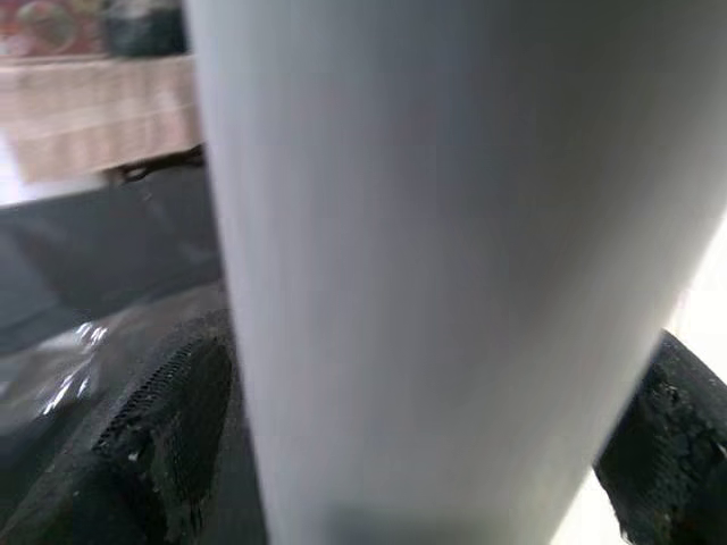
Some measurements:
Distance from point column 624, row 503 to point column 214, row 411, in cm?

Around 6.6 cm, point to point.

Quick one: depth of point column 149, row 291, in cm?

Close to 30.6 cm.

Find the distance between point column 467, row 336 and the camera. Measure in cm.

5.0 cm from the camera.

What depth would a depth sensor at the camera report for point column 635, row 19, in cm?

Estimated at 3.6 cm.

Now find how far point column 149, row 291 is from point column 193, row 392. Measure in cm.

Best guess: 26.1 cm.

